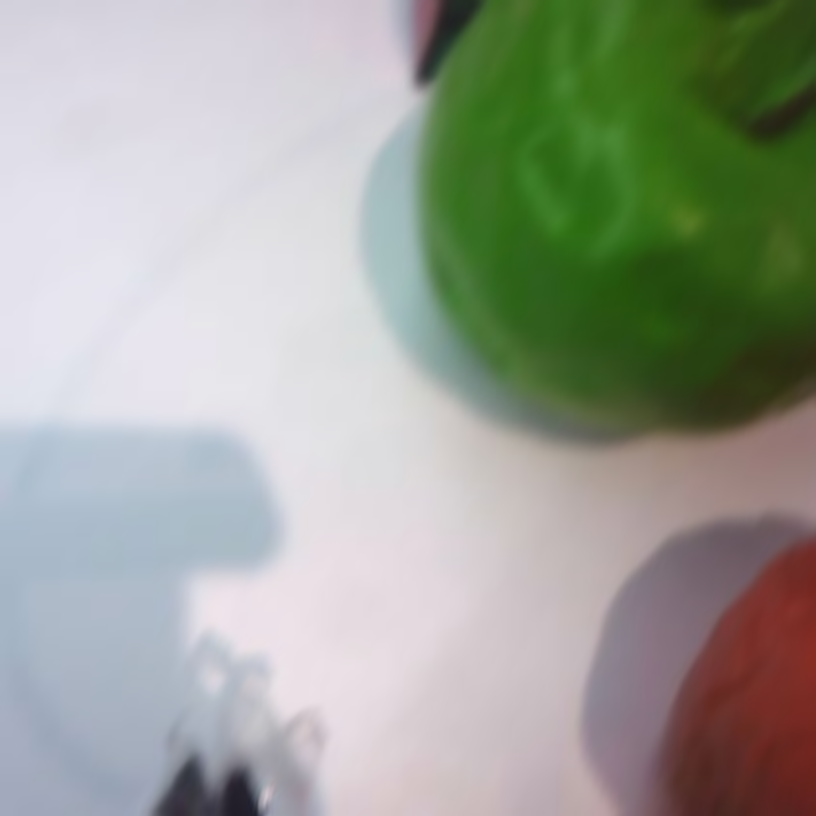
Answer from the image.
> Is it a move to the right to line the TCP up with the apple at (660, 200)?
Yes
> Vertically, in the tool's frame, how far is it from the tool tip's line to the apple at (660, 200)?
5.3 centimeters up
